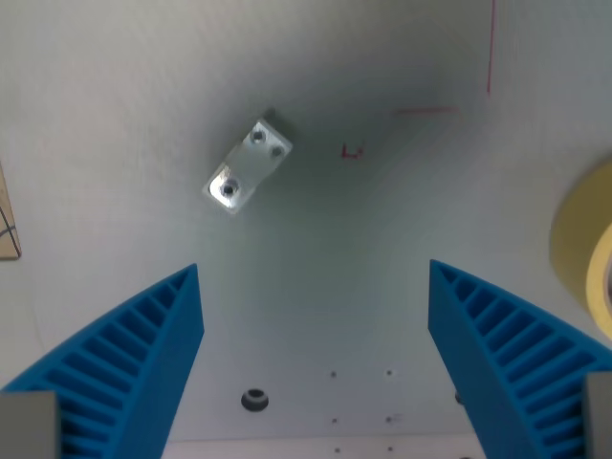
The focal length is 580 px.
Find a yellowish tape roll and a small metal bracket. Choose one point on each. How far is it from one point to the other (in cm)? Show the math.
Yellowish tape roll: at (580, 233), depth: about 30.6 cm
Small metal bracket: at (260, 153), depth: about 29.0 cm
Difference in the image plane: about 17.1 cm
Depth difference = 30.6 - 29.0 = 1.6 cm
Straight-line distance = sqrt(difference in the image plane^2 + depth difference^2) = sqrt(17.1^2 + 1.6^2) = 17.2 cm
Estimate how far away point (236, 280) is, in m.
0.347
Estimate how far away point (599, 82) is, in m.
0.305
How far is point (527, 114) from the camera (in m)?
0.311
